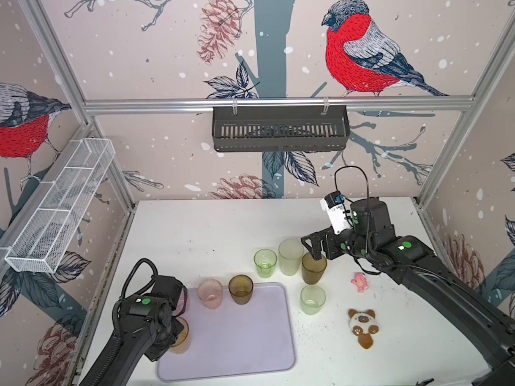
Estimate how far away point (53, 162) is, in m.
0.838
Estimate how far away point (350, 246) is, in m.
0.658
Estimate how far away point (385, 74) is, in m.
0.906
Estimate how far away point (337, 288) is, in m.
0.981
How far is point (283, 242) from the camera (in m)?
0.966
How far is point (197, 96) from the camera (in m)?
0.945
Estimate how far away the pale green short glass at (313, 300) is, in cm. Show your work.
True span ≈ 9.4 cm
Endpoints: (313, 284), (313, 315)
Span in the image = 315 - 284 = 31 px
Focal length ≈ 310 px
Distance = focal length × true span / span in the image = 310 × 9.4 / 31 = 94.0 cm
